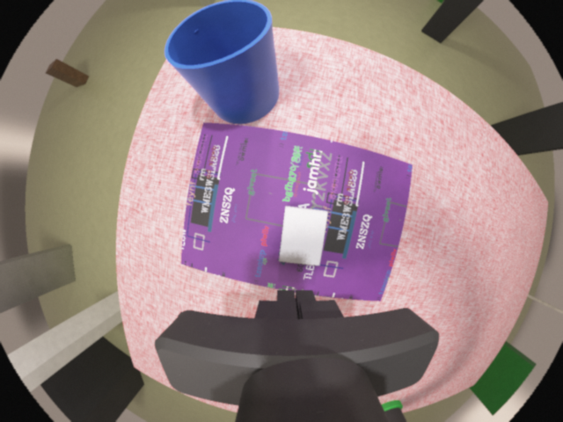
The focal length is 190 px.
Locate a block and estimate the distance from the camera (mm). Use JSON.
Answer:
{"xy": [303, 236], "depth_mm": 171}

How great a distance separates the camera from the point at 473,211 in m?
0.20

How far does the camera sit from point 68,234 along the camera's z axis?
1.05m

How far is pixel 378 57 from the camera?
0.19 meters

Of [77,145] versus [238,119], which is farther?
[77,145]

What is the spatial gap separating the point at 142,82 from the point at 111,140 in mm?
489

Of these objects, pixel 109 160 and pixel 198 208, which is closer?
pixel 198 208

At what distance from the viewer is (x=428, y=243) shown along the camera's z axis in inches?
8.06

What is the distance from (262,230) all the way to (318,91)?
0.17 metres

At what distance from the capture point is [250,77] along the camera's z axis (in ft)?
0.40

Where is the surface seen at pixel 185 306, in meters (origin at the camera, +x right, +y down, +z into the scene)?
(-0.135, 0.134, 0.225)

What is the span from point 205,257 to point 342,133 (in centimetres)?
20.8

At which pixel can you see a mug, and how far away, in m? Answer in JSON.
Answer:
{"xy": [235, 75], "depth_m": 0.112}

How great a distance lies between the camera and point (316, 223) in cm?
17.0

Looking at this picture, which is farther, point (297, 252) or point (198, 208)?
point (198, 208)

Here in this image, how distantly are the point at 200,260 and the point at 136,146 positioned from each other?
191mm

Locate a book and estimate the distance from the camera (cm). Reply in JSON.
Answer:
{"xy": [295, 175], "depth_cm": 18.7}

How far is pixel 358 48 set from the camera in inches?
7.49

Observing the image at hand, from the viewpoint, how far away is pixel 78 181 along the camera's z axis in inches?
39.65

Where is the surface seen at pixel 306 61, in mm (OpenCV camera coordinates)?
(32, -193, 196)
